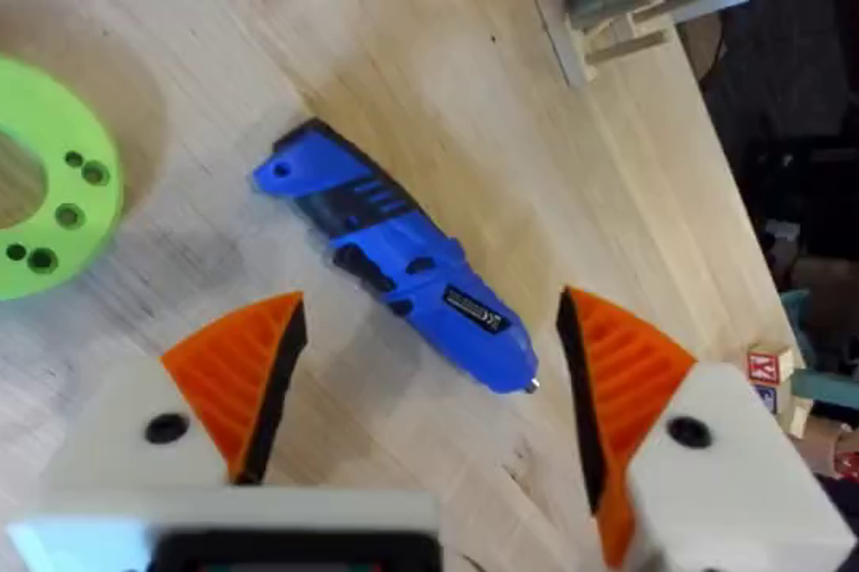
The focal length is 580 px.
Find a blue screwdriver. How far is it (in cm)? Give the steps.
Location: (398, 261)
Endpoints: (376, 295), (440, 231)
Apparent size = sqrt((440 - 376)^2 + (295 - 231)^2) = 91 px
Real size: about 4.6 cm
Distance from the camera = focal length * real size / apparent size = 580 * 4.6 / 91 = 29.3 cm
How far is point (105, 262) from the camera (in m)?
0.245
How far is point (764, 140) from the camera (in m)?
2.399
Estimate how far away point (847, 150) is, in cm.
217.9
